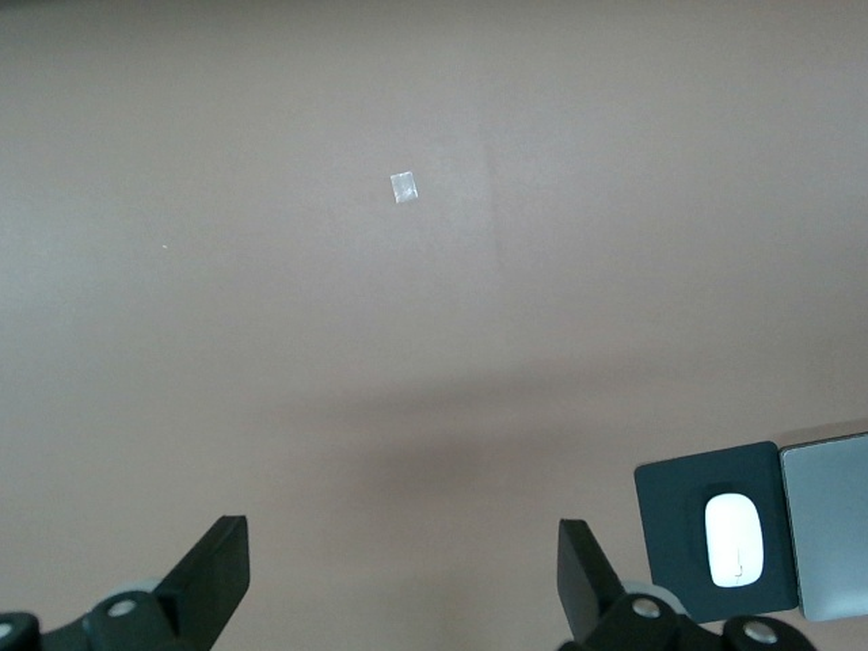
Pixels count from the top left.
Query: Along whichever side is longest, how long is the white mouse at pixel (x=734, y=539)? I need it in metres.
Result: 0.114 metres
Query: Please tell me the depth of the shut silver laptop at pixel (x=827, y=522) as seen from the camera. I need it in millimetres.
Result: 586 millimetres
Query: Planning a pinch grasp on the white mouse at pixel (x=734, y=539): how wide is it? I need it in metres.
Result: 0.061 metres
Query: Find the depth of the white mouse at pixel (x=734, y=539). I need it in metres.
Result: 0.591 metres
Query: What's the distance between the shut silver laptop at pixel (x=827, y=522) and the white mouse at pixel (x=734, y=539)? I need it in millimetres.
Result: 104 millimetres
